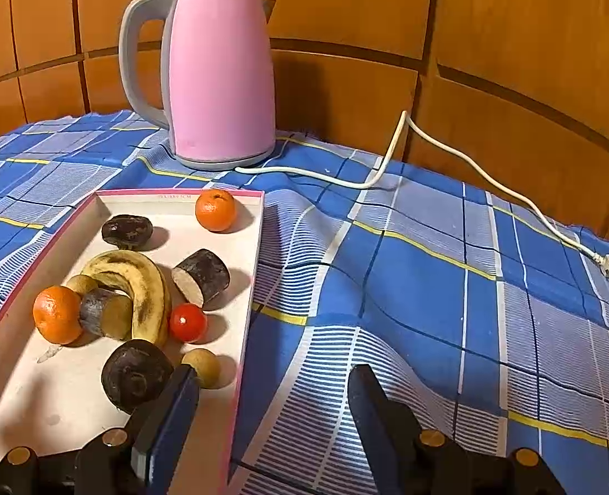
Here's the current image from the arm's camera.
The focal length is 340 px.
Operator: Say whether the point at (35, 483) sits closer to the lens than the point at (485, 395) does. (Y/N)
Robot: Y.
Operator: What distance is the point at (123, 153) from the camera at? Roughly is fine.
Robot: 44 centimeters.
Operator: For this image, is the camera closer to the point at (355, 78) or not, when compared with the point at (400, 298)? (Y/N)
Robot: N.
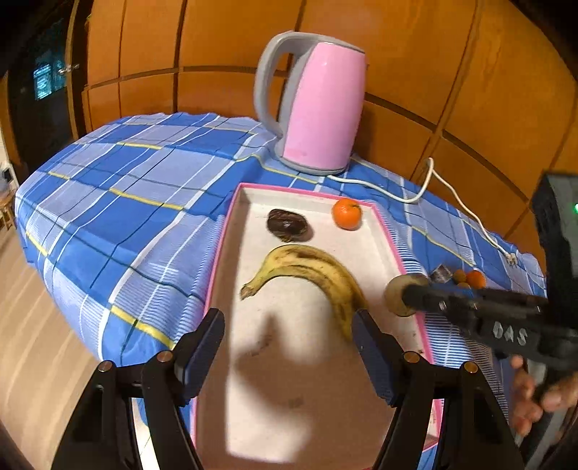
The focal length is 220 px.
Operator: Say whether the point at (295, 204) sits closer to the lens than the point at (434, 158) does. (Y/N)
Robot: Y.
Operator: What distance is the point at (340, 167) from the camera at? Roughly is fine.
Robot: 37 centimeters.
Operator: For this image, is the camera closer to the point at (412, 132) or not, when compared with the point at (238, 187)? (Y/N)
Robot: N.
